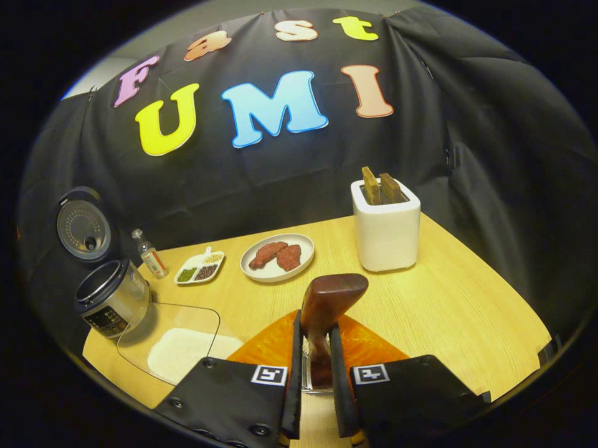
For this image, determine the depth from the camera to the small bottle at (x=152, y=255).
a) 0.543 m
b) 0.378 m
a
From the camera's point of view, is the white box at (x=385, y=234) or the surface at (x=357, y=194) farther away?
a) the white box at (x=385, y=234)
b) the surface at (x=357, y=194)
b
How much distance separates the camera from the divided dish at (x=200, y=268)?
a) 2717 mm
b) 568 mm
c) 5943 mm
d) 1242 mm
b
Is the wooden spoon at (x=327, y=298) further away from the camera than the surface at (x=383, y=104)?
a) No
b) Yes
a
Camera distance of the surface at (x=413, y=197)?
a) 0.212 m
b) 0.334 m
b
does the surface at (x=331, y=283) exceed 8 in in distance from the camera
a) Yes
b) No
b
